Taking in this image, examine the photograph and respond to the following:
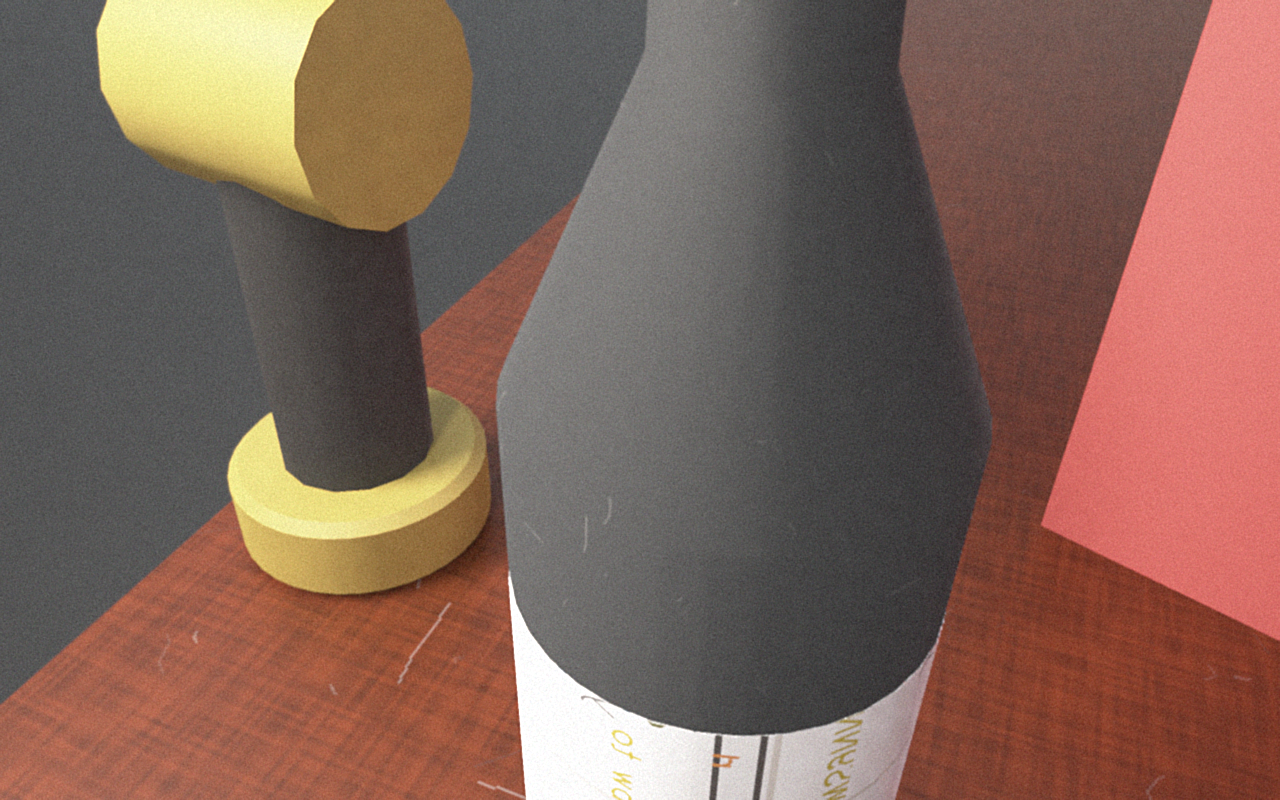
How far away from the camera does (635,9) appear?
414.4 cm

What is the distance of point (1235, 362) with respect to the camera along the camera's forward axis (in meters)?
0.332

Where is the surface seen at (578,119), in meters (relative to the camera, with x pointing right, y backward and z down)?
(-0.188, -3.106, -0.855)

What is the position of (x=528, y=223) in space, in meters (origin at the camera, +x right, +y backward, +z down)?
(-0.275, -2.512, -0.435)

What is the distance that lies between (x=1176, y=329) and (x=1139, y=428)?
41 millimetres

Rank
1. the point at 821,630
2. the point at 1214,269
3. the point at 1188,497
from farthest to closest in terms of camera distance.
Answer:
1. the point at 1188,497
2. the point at 1214,269
3. the point at 821,630

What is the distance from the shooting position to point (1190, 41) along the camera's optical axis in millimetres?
976

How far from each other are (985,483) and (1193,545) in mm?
84

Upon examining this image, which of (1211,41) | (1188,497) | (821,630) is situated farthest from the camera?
(1188,497)

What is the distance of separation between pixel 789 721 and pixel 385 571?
246 mm

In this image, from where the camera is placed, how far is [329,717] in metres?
0.329

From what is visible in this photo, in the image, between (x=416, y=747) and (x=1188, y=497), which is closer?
(x=416, y=747)

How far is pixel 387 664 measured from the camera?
13.68 inches

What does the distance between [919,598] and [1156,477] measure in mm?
267

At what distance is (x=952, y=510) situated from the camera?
138mm

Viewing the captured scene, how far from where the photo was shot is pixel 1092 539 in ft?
1.303

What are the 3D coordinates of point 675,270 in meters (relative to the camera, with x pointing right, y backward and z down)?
(0.004, -0.123, -0.016)

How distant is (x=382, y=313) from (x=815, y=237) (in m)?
0.240

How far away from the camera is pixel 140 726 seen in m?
0.325

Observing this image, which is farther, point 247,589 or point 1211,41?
point 247,589

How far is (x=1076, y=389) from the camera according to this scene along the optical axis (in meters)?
0.490

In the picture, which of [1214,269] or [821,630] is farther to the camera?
[1214,269]
